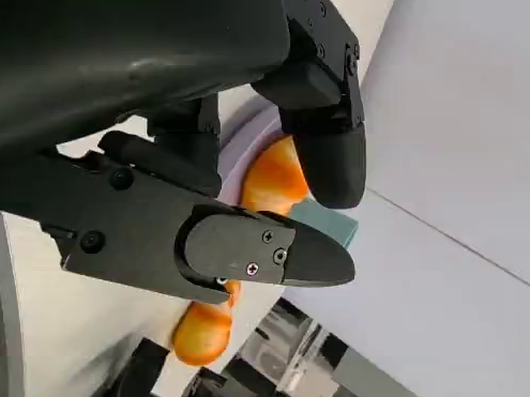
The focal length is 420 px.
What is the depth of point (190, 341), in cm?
43.3
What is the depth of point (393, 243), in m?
0.757
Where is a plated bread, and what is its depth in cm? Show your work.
Position in the image: (269, 178)
Edge pixels: (253, 159), (296, 202)
Apparent size = √((296 - 253)² + (202 - 159)²) = 61 px
Physical size ≈ 5.9 cm
Distance = focal length × physical size / apparent size = 420 × 5.9 / 61 = 40.6 cm
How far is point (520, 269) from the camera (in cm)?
64.2
